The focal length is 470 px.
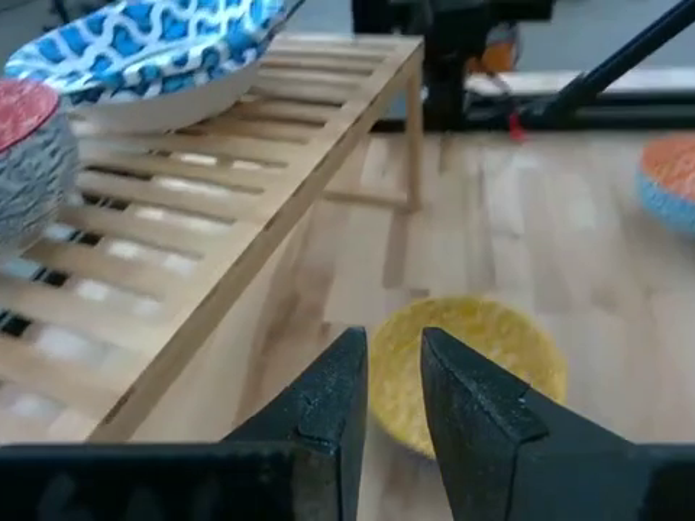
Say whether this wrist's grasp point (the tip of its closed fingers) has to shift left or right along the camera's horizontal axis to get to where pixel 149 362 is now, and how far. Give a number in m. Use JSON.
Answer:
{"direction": "left", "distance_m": 0.084}

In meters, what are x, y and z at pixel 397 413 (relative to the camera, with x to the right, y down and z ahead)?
(0.034, 0.103, 0.316)

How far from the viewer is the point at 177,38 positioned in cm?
37.9

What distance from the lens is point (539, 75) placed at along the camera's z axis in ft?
2.276

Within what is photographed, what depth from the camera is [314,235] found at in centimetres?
47.9

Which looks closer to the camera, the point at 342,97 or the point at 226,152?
the point at 226,152

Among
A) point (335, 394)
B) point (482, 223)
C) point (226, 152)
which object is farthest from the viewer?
point (482, 223)

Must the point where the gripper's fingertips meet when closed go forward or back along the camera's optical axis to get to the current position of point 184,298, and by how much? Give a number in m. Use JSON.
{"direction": "forward", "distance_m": 0.085}

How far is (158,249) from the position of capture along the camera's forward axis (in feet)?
0.729

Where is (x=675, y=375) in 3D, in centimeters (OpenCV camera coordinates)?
(23.0, 8.1, 32.3)

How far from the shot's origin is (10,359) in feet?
0.586

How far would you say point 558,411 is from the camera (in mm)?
66

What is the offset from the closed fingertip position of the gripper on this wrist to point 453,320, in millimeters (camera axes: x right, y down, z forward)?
(64, 22, 220)

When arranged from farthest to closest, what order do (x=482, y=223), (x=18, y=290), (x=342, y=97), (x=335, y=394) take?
(x=482, y=223), (x=342, y=97), (x=18, y=290), (x=335, y=394)

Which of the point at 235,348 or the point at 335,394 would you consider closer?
the point at 335,394

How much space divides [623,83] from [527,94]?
0.495 feet

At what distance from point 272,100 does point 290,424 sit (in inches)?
12.21

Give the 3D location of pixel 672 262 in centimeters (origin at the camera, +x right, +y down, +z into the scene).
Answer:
(28.2, 0.2, 40.1)

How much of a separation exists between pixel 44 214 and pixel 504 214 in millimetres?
399

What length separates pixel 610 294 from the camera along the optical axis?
0.383 metres

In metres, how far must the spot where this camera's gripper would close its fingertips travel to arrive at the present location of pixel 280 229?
0.140

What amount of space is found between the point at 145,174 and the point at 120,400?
0.512 ft

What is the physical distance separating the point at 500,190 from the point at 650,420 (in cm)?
27.3

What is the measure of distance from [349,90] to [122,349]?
0.235 metres

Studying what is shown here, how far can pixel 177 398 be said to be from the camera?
0.353 meters

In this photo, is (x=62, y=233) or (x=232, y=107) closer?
(x=62, y=233)

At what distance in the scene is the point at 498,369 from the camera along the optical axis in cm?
8.2
